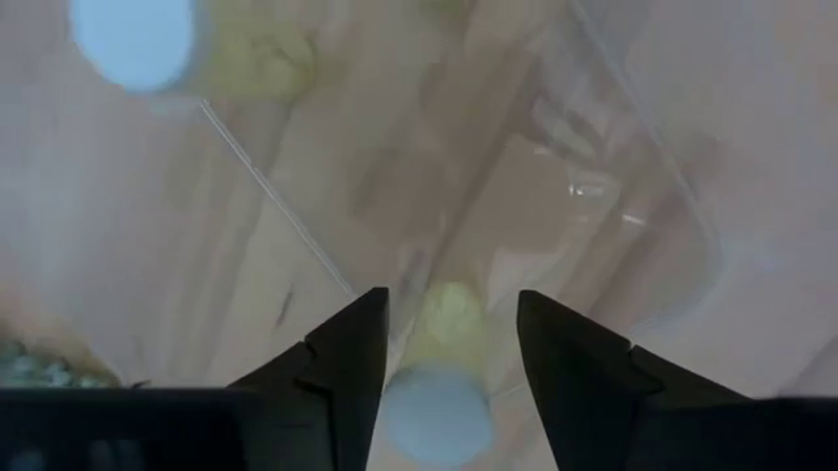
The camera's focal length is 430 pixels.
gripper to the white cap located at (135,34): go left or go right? left
